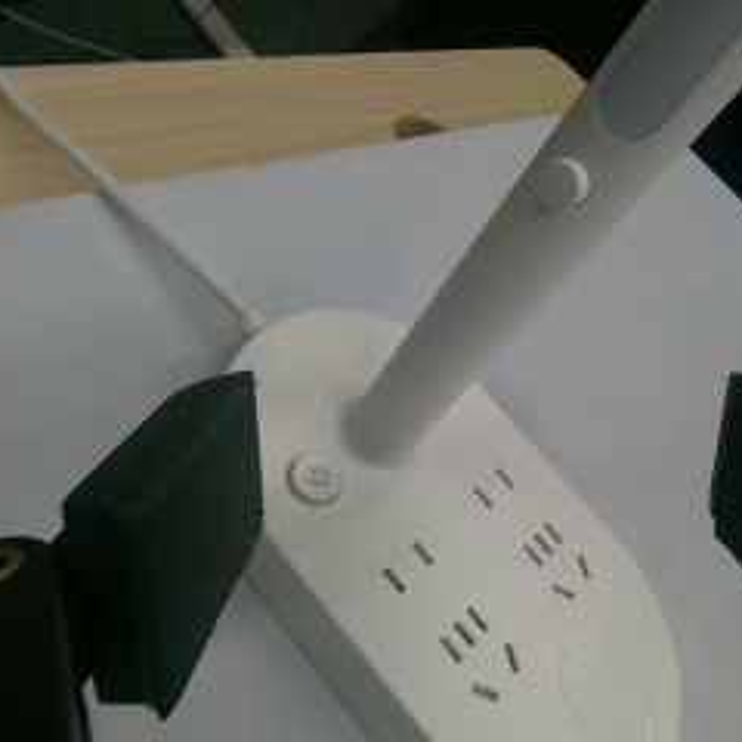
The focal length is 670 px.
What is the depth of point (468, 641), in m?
0.188
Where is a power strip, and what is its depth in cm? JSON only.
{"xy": [452, 585], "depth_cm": 19.5}
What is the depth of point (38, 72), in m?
0.304
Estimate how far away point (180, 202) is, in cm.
27.2
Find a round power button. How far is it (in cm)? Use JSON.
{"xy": [313, 474], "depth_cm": 19.2}
